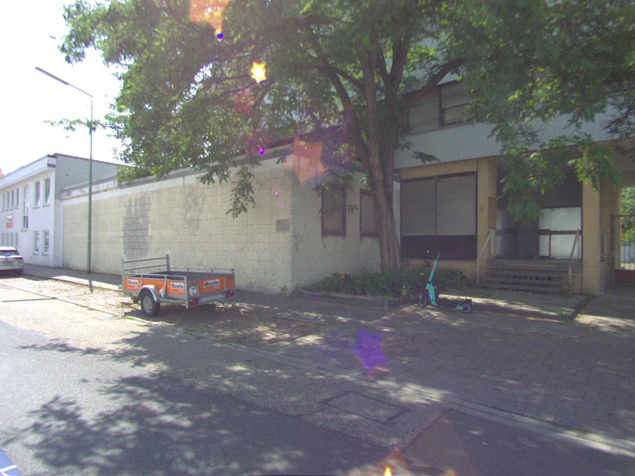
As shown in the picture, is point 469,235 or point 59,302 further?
point 469,235

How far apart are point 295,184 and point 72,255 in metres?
16.2

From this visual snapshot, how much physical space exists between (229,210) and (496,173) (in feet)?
29.6

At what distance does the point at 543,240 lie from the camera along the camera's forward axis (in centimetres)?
1646

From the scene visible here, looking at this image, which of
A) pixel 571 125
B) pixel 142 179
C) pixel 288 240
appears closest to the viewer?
pixel 571 125

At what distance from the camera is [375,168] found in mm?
10320

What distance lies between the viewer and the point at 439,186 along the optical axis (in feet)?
46.6

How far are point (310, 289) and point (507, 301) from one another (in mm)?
4776

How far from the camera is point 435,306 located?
874 centimetres

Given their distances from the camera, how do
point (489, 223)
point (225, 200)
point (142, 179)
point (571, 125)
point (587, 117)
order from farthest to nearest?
1. point (142, 179)
2. point (489, 223)
3. point (225, 200)
4. point (571, 125)
5. point (587, 117)

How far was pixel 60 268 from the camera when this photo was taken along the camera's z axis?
2119 cm

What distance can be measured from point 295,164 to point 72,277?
12.5 m

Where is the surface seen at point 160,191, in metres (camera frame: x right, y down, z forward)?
(-6.00, -1.71, 14.70)

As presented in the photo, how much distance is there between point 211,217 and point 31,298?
579 centimetres

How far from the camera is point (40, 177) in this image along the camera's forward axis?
76.1ft

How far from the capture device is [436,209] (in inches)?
560

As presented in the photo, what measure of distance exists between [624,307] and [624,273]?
20.6 ft

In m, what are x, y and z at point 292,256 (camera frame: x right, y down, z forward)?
(-0.66, 0.47, 10.41)

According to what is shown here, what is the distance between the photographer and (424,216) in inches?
572

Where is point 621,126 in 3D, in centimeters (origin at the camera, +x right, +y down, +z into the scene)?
(776, -278, 1071)

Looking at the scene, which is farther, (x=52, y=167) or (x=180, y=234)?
(x=52, y=167)

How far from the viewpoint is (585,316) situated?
8.63 metres

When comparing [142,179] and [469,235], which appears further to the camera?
[142,179]
